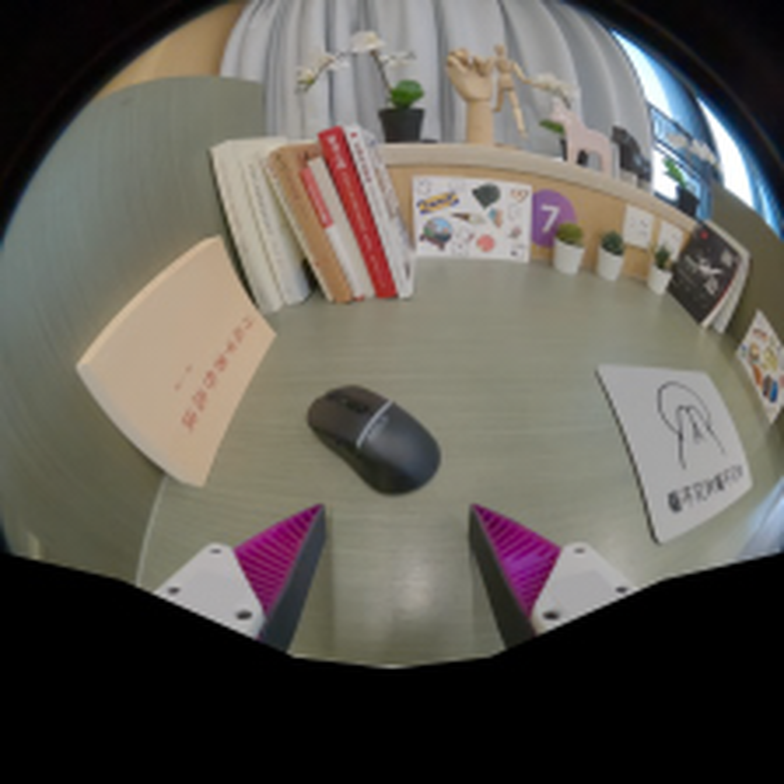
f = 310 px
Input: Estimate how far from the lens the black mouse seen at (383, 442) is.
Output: approx. 7.9 in
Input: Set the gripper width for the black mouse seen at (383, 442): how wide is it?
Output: approx. 1.9 in
